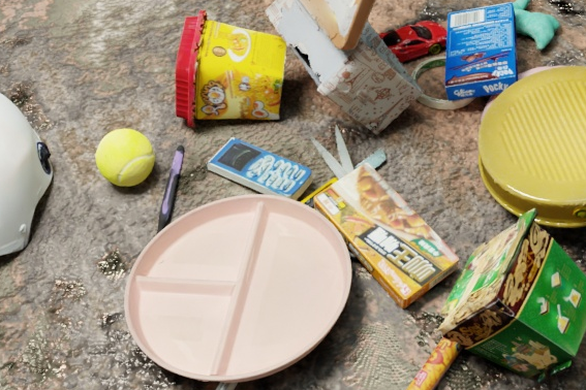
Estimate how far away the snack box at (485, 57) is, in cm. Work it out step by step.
Opposite edges: (482, 6), (482, 96)
Real span: about 11.1 cm
Apparent span = 96 - 6 = 90 px
Focal length: about 950 px
Distance from the camera = focal length * real span / apparent span = 950 * 11.1 / 90 = 117.2 cm
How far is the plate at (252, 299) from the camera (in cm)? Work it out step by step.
Opposite edges: (125, 289), (351, 288)
Real span: about 22.7 cm
Apparent span = sqrt((351 - 125)^2 + (289 - 288)^2) = 226 px
Distance from the camera = focal length * real span / apparent span = 950 * 22.7 / 226 = 95.4 cm
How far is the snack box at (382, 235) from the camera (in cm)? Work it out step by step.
Opposite edges: (335, 179), (431, 288)
Real span: about 15.2 cm
Apparent span = sqrt((431 - 335)^2 + (288 - 179)^2) = 145 px
Distance from the camera = focal length * real span / apparent span = 950 * 15.2 / 145 = 99.6 cm
